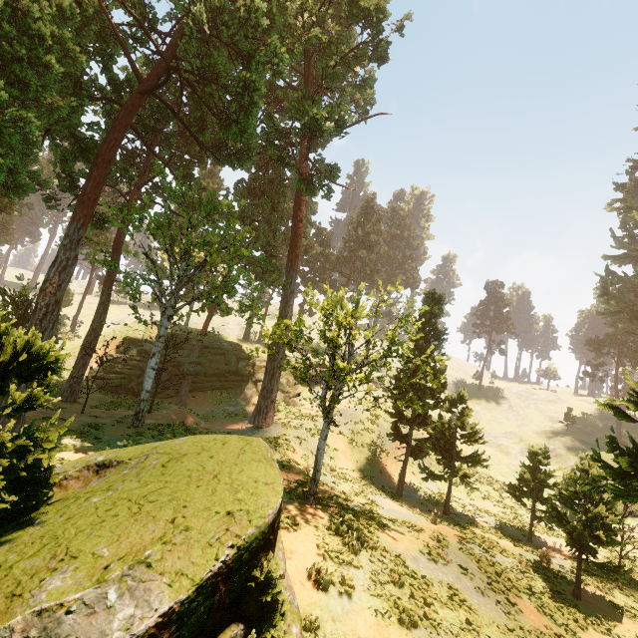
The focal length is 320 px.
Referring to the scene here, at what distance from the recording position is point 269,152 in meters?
24.8

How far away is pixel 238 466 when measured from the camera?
21.4 ft

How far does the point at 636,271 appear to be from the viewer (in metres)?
43.9

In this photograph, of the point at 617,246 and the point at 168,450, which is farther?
the point at 617,246

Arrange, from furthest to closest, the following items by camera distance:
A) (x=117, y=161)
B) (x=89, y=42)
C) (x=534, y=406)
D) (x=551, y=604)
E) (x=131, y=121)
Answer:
1. (x=534, y=406)
2. (x=117, y=161)
3. (x=89, y=42)
4. (x=131, y=121)
5. (x=551, y=604)

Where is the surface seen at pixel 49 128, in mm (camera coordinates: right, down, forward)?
(-14727, -10426, 17422)

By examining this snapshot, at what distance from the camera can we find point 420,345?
80.9ft

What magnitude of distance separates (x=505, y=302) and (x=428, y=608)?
67.9 meters

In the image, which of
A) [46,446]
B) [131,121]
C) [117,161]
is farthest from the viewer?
[117,161]

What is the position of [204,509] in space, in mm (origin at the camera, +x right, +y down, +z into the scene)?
(-1870, 3128, 5227)

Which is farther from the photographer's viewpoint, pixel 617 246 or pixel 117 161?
pixel 617 246

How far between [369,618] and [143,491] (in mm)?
7666

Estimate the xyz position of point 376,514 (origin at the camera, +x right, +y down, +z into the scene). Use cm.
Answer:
(268, 915, 1491)

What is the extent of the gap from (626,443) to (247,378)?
5343 cm

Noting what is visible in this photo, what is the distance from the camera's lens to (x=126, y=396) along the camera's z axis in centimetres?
3131

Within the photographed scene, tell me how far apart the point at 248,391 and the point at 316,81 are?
3355cm

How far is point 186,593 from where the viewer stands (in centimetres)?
420

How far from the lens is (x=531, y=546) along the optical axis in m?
20.1

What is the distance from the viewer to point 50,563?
4.16 m

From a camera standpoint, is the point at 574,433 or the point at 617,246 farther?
the point at 574,433

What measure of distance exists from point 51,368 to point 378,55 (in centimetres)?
3396

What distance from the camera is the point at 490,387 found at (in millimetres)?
71438

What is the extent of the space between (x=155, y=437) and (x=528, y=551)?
75.4 ft
